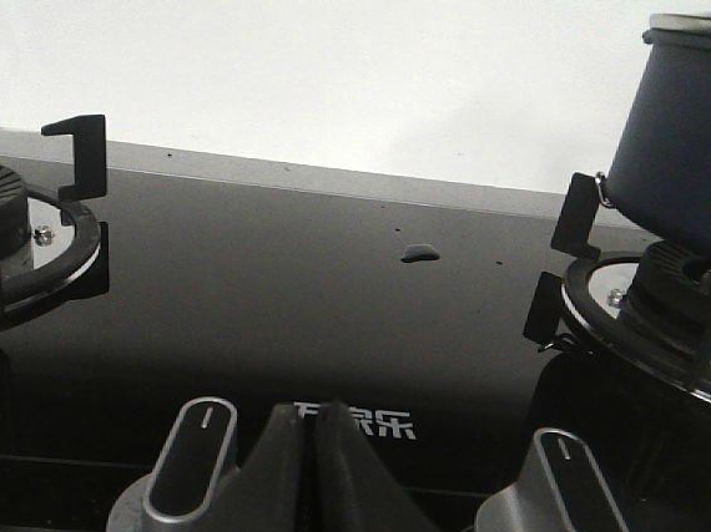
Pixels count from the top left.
> Turning the photo upside down by spinning it 180 degrees, on which side would the pot located at (667, 131) appear, right or left?
Left.
> If this photo were rotated 180 degrees, which side would the pot located at (667, 131) be on, left or right?
Left.
